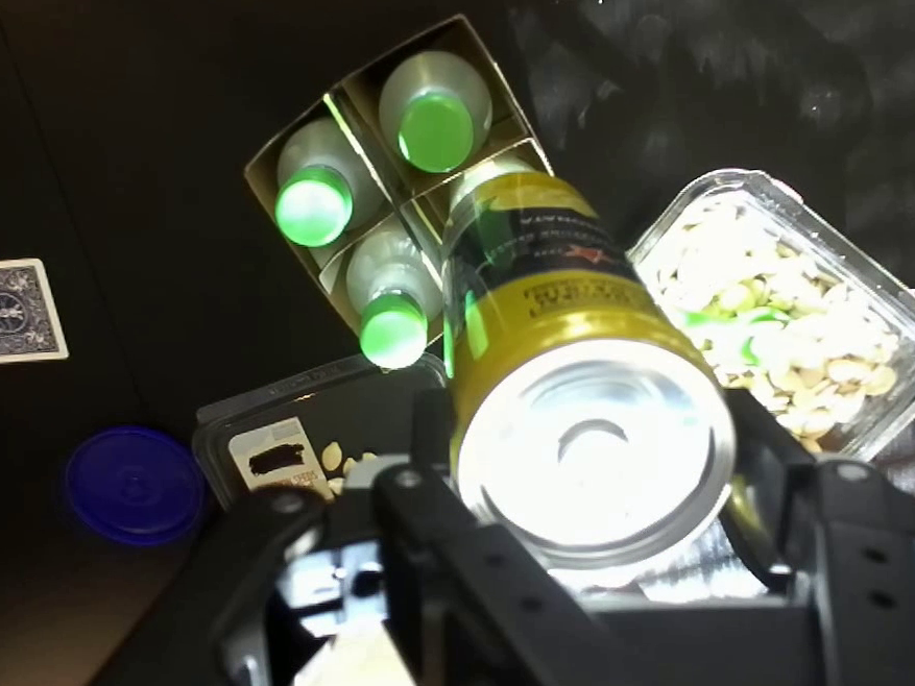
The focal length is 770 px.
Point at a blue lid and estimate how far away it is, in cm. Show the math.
Location: (133, 476)
Endpoints: (67, 469), (202, 502)
Size in pixels = √((202 - 67)² + (502 - 469)²) = 139 px
Physical size ≈ 8.9 cm
Depth = focal length · physical size / size in pixels = 770 · 8.9 / 139 = 49.3 cm
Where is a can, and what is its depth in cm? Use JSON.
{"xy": [592, 443], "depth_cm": 15.5}
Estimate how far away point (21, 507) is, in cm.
52.2
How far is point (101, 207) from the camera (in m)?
0.443
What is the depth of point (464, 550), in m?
0.097
